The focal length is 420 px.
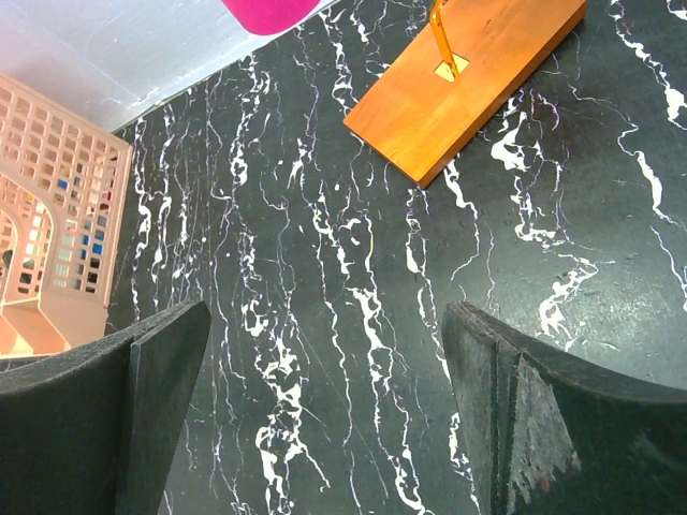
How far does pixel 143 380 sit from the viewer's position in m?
0.10

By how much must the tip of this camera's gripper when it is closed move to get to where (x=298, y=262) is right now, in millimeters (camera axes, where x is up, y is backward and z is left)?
(16, -301, 40)

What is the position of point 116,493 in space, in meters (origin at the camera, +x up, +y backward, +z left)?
(-0.050, -0.090, 0.049)

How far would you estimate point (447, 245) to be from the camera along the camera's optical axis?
0.38 m

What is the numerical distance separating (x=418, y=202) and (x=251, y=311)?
0.21 meters

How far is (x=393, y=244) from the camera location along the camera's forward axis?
15.98 inches

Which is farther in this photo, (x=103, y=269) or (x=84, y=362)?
(x=103, y=269)

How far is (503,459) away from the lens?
9.8 centimetres

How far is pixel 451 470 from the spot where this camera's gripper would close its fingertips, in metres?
0.25

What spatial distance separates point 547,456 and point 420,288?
307mm

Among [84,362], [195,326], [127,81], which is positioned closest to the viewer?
[84,362]

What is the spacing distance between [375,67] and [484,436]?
45.0cm

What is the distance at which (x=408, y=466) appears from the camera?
348mm

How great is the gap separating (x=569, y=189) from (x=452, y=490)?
260 millimetres

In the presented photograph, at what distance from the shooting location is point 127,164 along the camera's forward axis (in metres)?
0.64

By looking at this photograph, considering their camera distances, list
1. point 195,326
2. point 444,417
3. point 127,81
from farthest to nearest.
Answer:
point 127,81, point 444,417, point 195,326

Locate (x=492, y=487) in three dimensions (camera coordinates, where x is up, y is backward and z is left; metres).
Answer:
(-0.056, -0.104, -0.037)

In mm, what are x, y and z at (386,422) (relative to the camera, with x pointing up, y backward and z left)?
(-139, -365, -37)

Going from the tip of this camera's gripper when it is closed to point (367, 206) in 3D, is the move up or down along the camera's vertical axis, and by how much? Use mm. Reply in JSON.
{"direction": "up", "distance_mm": 73}

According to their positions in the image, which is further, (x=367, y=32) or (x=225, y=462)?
(x=367, y=32)

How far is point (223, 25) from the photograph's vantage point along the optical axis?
1.861 feet

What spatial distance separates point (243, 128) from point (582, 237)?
0.41 metres

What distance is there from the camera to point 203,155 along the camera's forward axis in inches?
22.35

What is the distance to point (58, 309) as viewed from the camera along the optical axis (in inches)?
20.30

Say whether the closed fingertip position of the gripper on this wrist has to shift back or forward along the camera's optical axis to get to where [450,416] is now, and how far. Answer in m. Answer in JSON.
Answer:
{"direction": "forward", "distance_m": 0.193}

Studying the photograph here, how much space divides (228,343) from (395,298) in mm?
199

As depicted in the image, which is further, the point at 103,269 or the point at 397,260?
the point at 103,269
